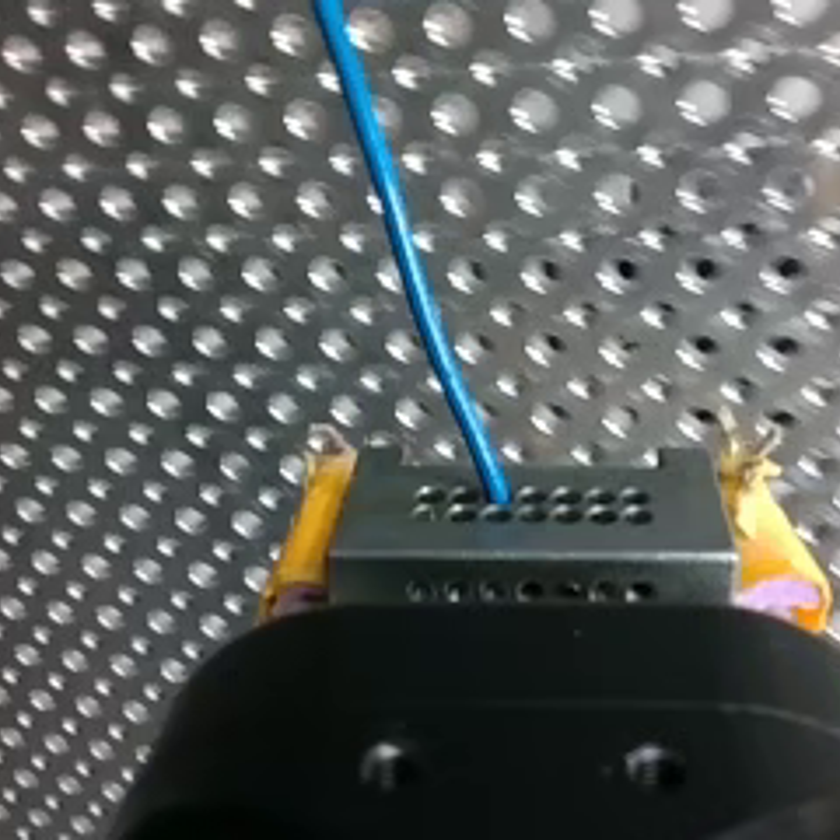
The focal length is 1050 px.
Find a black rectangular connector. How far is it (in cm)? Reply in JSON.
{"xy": [610, 533], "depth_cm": 11.1}
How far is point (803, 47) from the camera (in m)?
0.23
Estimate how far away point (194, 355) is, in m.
0.29
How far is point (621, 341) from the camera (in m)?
0.27
